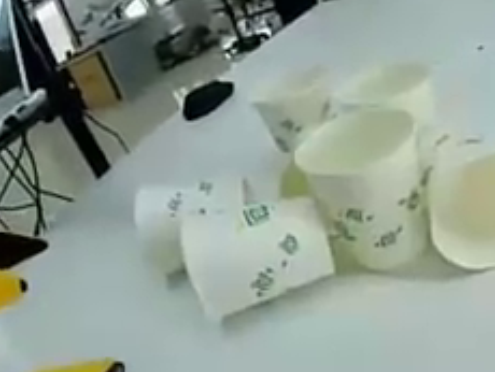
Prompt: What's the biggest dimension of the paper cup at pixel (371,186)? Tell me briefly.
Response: About 10.2 cm.

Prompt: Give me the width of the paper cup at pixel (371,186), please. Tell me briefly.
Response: Around 6.1 cm across.

